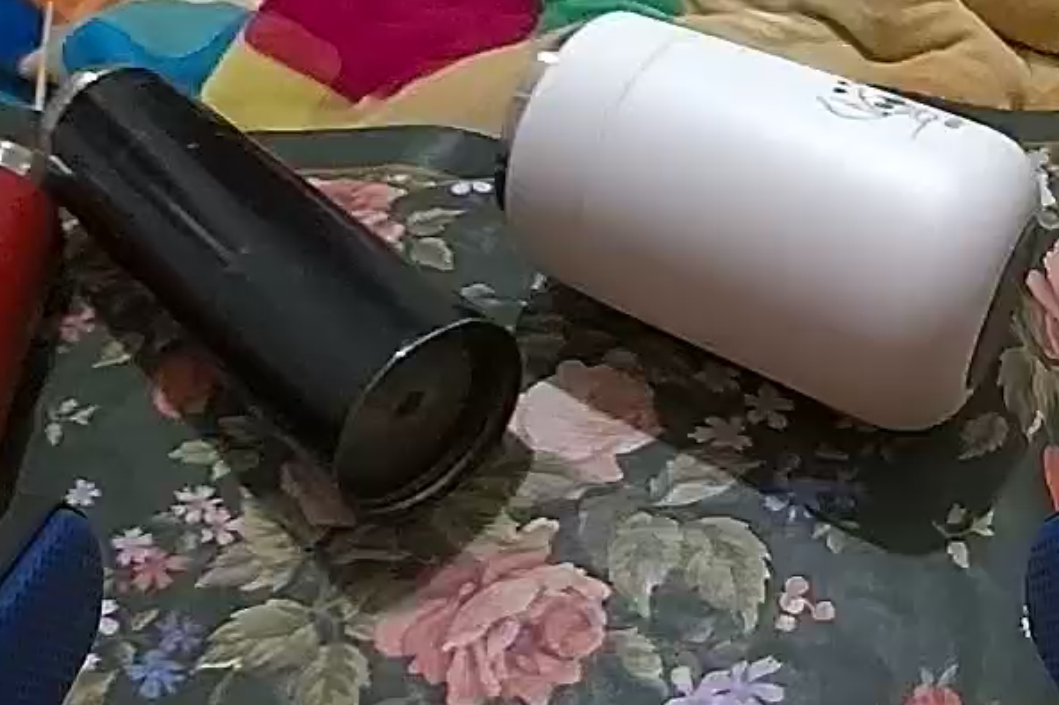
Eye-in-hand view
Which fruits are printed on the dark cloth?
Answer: It has flowers, not fruits
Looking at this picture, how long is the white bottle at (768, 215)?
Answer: 14.0 centimetres
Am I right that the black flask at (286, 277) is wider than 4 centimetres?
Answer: yes
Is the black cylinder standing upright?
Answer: No, it is lying on its side.
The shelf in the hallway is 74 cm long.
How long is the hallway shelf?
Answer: The hallway shelf is 74 cm long.
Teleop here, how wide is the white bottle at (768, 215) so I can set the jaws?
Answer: 8.1 centimetres
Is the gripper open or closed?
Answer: Wide open
